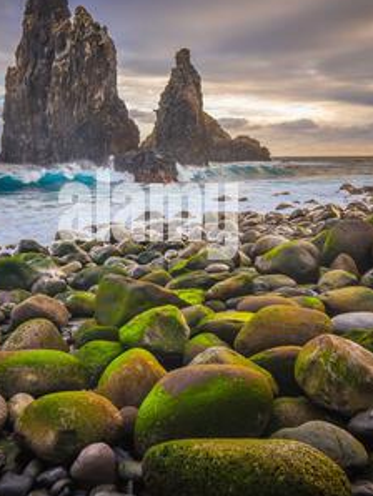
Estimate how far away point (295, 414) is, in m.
2.441
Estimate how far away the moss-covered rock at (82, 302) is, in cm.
475.8
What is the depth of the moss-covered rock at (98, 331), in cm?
379.1
